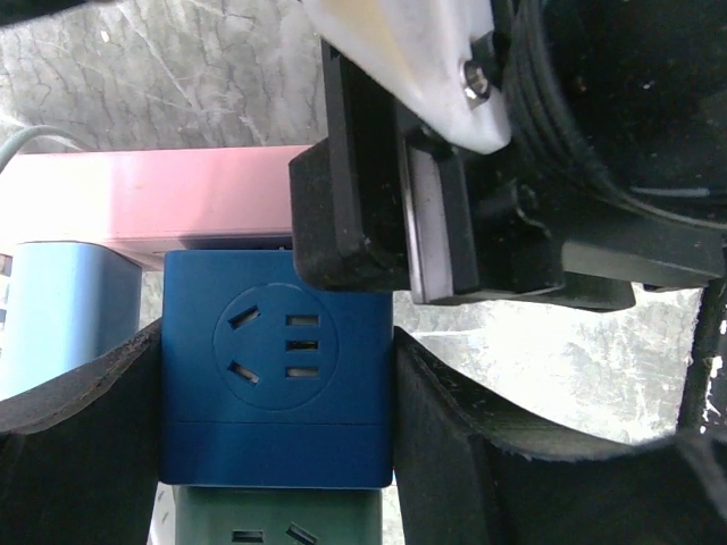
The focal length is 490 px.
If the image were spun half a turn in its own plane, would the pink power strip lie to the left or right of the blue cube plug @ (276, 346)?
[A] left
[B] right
B
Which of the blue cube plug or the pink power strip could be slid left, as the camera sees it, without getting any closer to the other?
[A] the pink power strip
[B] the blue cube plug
A
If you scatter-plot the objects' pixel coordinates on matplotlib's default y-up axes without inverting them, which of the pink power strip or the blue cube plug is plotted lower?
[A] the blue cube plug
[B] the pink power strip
B
